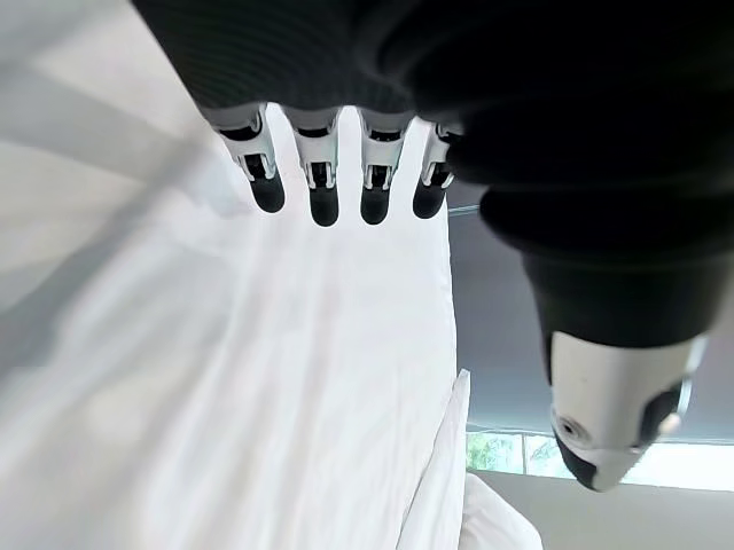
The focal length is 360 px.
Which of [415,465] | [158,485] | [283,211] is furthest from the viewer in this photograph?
[415,465]

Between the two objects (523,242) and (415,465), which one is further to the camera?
(415,465)

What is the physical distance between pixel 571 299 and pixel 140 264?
0.565 ft

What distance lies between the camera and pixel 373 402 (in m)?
0.416

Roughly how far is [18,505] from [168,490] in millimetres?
57

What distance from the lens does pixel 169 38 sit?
6.5 centimetres

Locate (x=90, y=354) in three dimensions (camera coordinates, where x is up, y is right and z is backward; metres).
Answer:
(-0.023, -0.113, -0.143)

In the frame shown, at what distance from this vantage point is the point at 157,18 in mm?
61

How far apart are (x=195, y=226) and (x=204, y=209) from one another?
0.012 m

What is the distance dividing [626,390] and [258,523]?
0.752 feet

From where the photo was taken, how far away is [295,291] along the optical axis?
0.270 m

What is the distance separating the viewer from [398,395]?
0.517m

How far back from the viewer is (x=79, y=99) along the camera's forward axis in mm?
142

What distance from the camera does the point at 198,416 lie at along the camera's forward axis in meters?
0.185

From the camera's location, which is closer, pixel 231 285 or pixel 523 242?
pixel 523 242

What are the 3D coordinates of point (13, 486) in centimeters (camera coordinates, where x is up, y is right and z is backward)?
(-6.4, -12.2, -11.9)

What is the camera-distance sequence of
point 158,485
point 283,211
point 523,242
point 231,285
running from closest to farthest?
1. point 523,242
2. point 158,485
3. point 231,285
4. point 283,211

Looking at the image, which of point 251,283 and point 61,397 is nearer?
point 61,397

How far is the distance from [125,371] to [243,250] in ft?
0.307

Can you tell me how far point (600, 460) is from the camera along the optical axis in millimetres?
82

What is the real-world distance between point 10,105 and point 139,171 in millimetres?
46

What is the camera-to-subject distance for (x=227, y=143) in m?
0.123

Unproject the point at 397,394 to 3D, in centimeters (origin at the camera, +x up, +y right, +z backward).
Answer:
(-14.1, 3.2, -51.1)
